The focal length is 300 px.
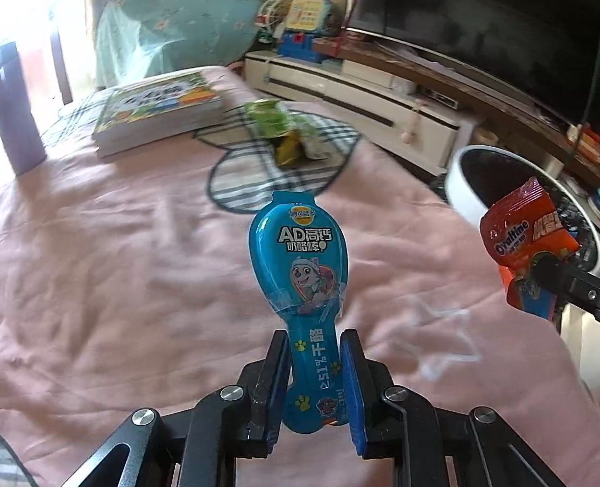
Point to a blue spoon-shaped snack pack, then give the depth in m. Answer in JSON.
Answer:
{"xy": [300, 261], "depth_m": 0.120}

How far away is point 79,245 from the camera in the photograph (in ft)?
0.633

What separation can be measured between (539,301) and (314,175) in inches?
8.09

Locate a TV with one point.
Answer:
(495, 31)

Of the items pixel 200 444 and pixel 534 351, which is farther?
pixel 534 351

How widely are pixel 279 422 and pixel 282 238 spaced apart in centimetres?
7.2

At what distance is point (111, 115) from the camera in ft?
0.972

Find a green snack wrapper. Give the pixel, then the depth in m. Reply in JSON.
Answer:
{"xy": [284, 129], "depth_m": 0.262}

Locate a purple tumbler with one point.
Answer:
(15, 108)

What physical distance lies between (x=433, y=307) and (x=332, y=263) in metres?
0.095

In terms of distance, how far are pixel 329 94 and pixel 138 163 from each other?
3.693 feet

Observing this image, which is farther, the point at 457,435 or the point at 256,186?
the point at 256,186

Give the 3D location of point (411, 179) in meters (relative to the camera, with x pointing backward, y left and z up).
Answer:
(-0.259, -0.103, 0.061)

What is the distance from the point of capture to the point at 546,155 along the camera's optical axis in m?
0.809

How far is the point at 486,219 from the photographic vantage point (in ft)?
0.408

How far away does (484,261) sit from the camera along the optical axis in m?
0.197

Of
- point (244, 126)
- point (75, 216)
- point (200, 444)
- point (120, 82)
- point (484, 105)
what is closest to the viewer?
point (200, 444)

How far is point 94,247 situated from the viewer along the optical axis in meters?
0.192

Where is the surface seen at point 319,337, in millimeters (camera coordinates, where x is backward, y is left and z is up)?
(-112, -7, -37)

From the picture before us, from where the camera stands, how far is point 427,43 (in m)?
0.945

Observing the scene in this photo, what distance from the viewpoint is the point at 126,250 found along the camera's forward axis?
0.631 ft
